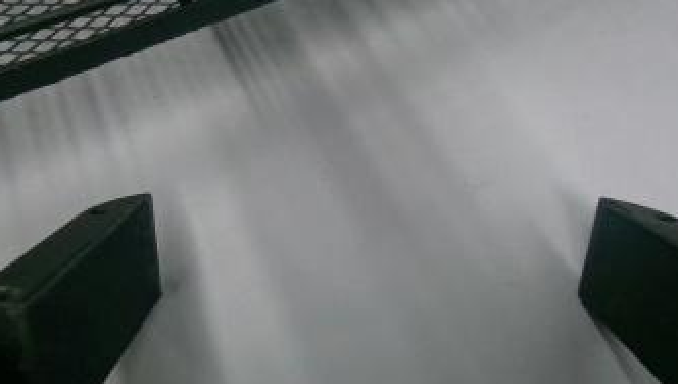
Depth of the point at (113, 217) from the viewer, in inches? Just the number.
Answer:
2.8
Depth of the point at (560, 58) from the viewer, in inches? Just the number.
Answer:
4.9
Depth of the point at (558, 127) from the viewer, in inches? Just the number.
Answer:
4.5
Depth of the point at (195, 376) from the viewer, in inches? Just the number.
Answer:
3.5
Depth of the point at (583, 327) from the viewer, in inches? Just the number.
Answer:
3.7
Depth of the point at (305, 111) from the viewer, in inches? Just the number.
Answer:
4.5
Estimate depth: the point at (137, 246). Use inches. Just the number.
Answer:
3.0
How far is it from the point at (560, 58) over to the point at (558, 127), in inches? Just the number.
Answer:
0.9
